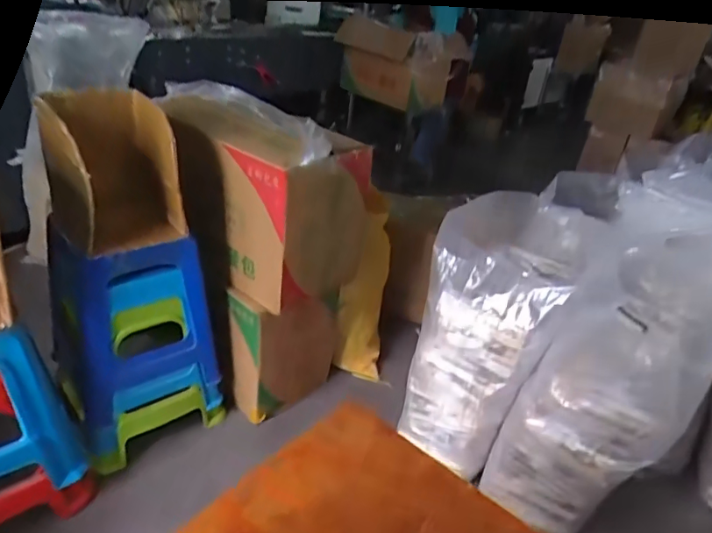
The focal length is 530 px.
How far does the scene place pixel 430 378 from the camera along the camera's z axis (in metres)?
1.355

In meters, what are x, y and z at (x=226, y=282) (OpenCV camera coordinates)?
(-0.338, 0.042, 1.383)

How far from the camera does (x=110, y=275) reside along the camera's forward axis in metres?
1.159

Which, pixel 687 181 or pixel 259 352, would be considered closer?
pixel 259 352

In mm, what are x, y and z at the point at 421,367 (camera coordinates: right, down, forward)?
(169, 262, 1368)

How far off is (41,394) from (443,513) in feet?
2.971

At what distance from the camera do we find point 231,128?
133.3 cm

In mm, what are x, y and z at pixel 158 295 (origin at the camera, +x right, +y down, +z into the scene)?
(-464, 69, 1241)

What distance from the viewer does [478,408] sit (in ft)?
4.285

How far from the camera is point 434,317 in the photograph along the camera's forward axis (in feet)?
4.236

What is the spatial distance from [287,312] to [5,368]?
0.617m

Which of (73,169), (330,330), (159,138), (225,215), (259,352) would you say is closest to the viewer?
(73,169)

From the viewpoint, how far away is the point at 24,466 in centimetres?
111.9

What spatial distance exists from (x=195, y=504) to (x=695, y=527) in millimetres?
1405

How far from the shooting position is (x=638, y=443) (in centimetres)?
105.9

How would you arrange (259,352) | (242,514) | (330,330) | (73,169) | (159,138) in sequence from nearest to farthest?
(242,514), (73,169), (159,138), (259,352), (330,330)

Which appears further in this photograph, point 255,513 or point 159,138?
point 159,138

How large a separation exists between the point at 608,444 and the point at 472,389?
314mm

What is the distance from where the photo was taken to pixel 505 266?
1218 mm

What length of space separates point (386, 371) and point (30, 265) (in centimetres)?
141.6

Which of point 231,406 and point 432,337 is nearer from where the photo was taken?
point 432,337

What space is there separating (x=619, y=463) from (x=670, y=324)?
1.253ft

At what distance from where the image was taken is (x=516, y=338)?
1230mm
